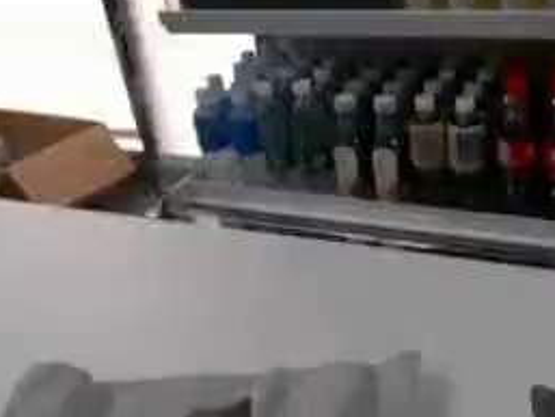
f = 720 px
For this image, determine the depth of the point at <37, 104>.

8.7 feet

what depth is the point at <199, 195> at

4.5 feet

Determine whether the point at <165, 137> is positioned at a distance of less than 13 feet from the camera.

yep

Farther one, the point at <314, 115> or the point at <277, 275>?

the point at <314, 115>

